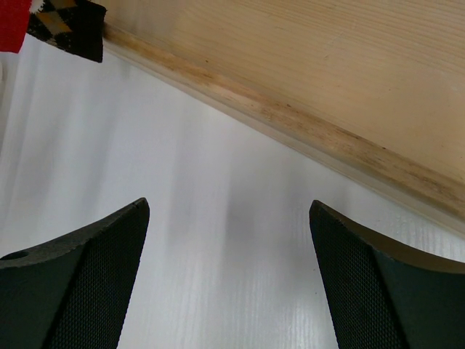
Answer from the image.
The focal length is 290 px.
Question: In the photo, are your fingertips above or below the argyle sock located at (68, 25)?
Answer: below

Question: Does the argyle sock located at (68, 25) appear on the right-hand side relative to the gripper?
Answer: no

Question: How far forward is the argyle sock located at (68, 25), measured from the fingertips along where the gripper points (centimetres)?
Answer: approx. 16.5 centimetres

